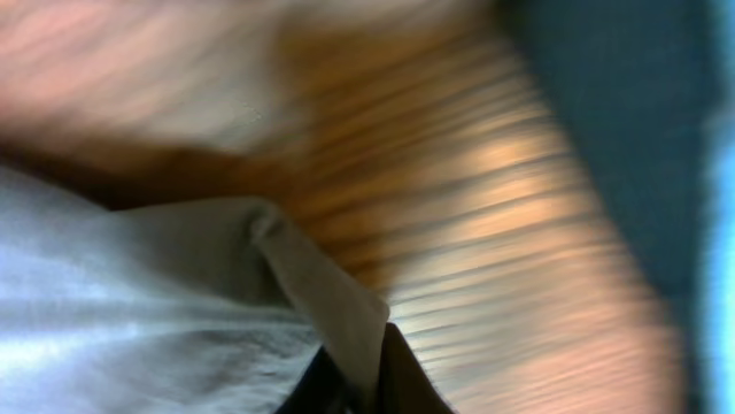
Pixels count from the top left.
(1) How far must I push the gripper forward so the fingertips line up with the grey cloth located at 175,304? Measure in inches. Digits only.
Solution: 0.3
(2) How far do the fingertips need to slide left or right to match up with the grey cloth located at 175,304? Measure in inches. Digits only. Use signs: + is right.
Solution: -2.0
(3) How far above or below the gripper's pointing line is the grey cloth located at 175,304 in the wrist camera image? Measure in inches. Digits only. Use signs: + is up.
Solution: 0.2
